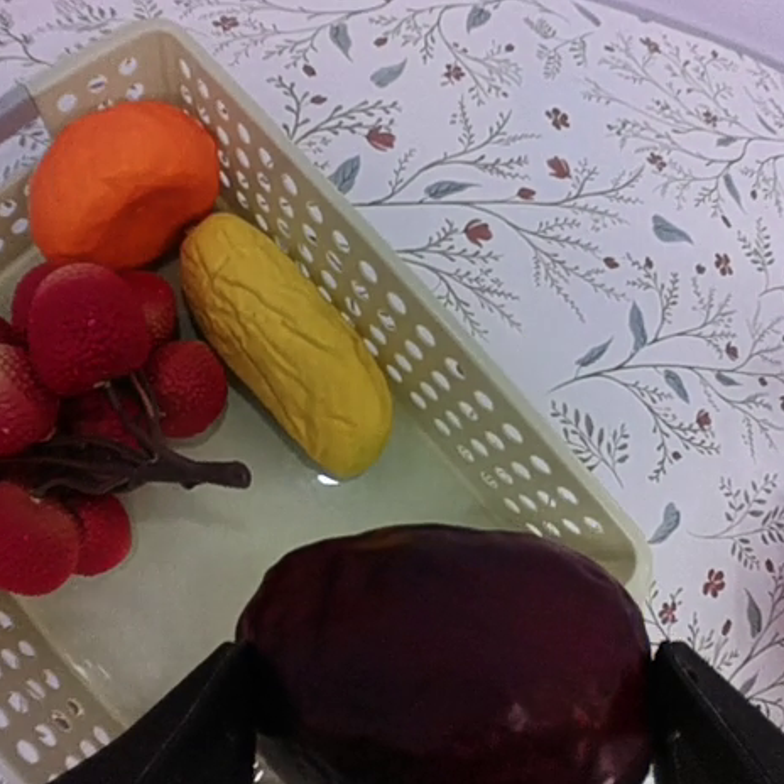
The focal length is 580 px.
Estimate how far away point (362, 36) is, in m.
0.305
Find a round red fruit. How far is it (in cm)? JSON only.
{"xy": [90, 340], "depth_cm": 14.2}
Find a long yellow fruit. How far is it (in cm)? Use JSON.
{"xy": [262, 316], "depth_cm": 20.5}
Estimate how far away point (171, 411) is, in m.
0.197
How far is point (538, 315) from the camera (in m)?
0.292
